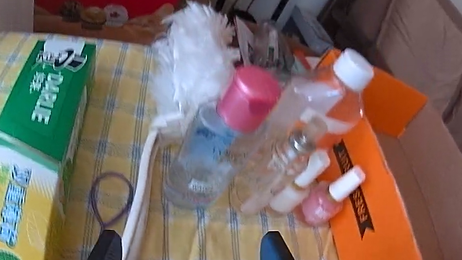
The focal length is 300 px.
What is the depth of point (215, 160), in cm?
18.1
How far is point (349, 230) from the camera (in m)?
0.243
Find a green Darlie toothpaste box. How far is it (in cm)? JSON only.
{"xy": [9, 242], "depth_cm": 13.8}
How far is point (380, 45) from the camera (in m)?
0.779
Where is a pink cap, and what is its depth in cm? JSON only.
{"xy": [253, 92], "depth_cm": 14.5}
